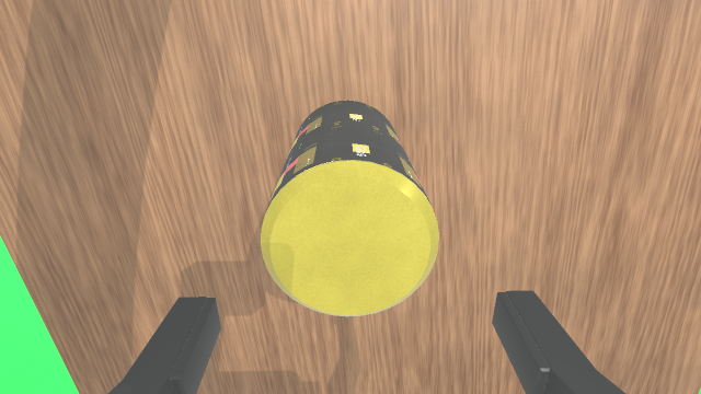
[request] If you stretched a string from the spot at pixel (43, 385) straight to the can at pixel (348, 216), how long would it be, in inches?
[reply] Best guess: 64.4 inches.
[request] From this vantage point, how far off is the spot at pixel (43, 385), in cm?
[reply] Its depth is about 129.8 centimeters.
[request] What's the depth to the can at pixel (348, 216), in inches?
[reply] It's about 5.5 inches away.
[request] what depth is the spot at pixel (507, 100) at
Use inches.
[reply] I'd estimate 9.7 inches.
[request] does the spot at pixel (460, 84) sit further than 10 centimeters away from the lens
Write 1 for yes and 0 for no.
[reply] 1
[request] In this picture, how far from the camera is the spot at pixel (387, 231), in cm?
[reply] 14.3 centimeters, roughly.
